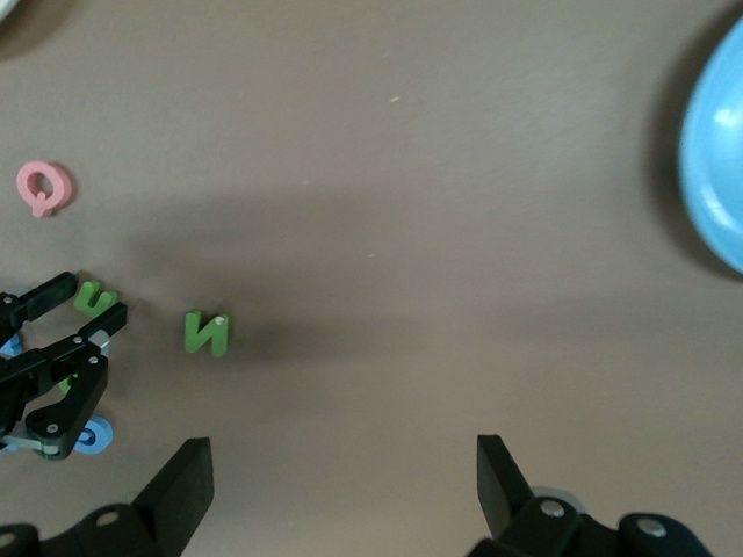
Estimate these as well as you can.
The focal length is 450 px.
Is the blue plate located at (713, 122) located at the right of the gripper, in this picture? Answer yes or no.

yes

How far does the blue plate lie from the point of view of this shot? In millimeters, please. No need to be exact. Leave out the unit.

281

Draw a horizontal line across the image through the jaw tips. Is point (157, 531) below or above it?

below

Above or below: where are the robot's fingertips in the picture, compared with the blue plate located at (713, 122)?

below

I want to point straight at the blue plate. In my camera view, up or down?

up

